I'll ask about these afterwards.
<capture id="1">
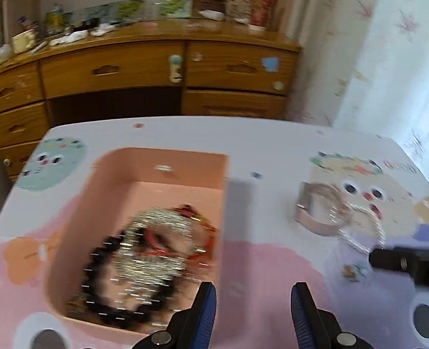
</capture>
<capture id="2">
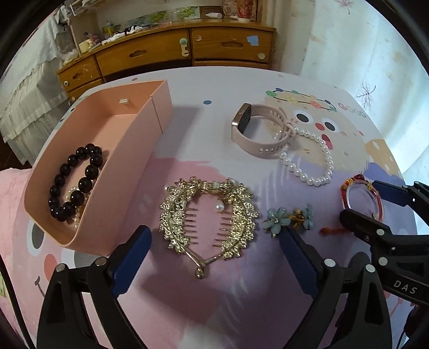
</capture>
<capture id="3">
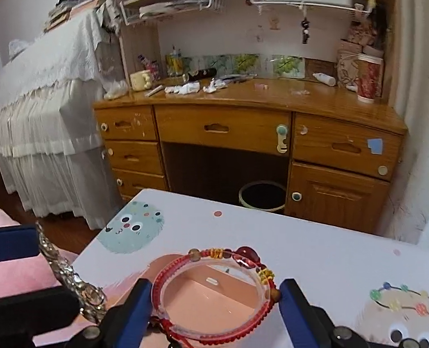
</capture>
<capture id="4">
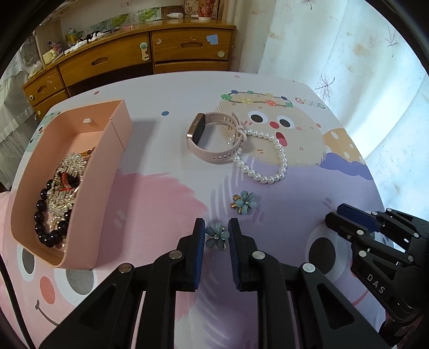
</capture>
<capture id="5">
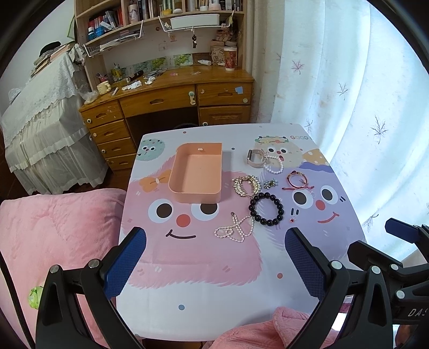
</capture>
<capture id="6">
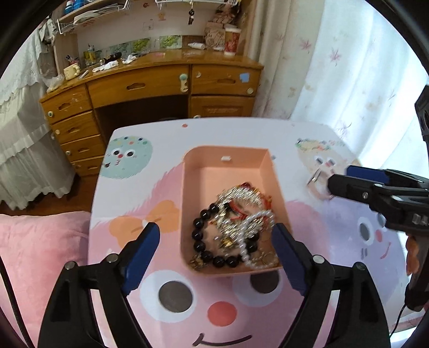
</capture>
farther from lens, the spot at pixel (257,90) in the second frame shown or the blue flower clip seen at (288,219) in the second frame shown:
The spot at pixel (257,90) in the second frame shown.
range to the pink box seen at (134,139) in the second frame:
4.8 in.
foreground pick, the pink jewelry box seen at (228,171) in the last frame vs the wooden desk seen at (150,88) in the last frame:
The pink jewelry box.
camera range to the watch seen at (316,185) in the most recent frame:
10.9 in.
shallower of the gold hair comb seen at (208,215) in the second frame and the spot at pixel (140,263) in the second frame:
The spot at pixel (140,263) in the second frame.
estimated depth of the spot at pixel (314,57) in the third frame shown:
39.8 in.
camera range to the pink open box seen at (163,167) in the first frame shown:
10.5 in.
